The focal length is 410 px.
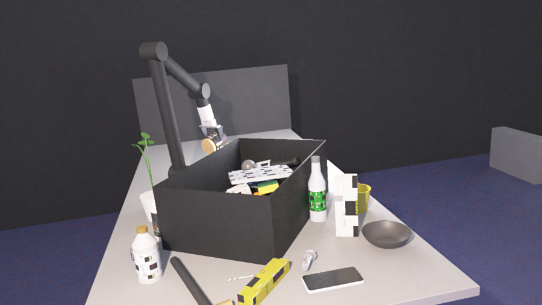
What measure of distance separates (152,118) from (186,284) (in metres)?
1.753

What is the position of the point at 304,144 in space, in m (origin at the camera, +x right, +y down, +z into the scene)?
(0.139, -0.031, 1.682)

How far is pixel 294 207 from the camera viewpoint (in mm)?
1312

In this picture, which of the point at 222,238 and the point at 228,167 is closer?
the point at 222,238

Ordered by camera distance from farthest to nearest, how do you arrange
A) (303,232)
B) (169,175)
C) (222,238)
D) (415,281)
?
(169,175) > (303,232) > (222,238) > (415,281)

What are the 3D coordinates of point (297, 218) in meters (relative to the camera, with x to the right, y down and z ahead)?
(0.087, 0.216, 1.338)

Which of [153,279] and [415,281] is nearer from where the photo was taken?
[415,281]

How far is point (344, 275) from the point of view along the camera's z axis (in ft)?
3.602

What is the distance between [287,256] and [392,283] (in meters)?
0.318

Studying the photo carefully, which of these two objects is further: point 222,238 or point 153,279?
point 222,238

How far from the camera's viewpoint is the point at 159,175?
2.080m

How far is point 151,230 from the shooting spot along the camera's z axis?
1.472 m

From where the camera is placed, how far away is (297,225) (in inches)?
53.03

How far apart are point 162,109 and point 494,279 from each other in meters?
2.030

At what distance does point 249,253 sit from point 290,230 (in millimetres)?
158

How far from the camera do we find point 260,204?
3.727ft

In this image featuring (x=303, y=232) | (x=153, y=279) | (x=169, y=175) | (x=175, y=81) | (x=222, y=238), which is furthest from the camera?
(x=175, y=81)

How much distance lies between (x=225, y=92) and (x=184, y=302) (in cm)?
184.1

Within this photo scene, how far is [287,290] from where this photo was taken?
106.7 cm

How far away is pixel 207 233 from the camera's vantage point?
1.239 m

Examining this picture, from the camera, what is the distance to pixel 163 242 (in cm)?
132.3

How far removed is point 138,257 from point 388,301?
26.46 inches

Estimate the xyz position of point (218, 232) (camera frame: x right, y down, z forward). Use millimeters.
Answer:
(-159, 239, 1222)
